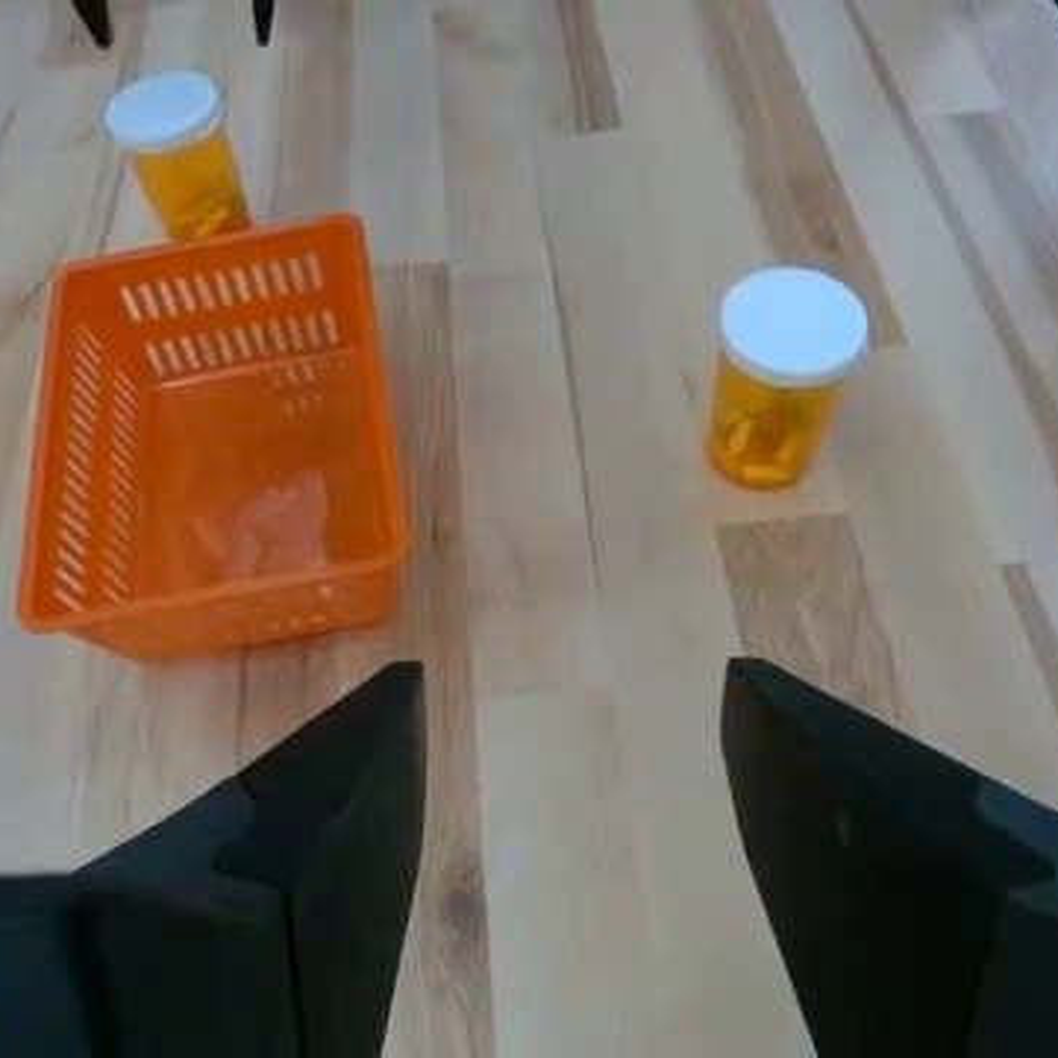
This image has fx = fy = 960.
**Rotate this image 180 degrees: would the cap at column 168, row 107 then appear lower than the pill bottle at column 794, row 321?**
yes

**If this photo were rotated 90 degrees counterclockwise, would the orange basket at column 213, row 504 end up nearer the bottom or top?**
bottom

**If this photo were mirrored horizontally, would the cap at column 168, row 107 appear to the left or right of the pill bottle at column 794, row 321?**
right

**Suppose the cap at column 168, row 107 is to be moved into the pill bottle at column 794, row 321's column of the photo. Is the needed shift toward the left?**
no

**If the image were rotated 180 degrees, which side would the orange basket at column 213, row 504 be on, left or right?**
right

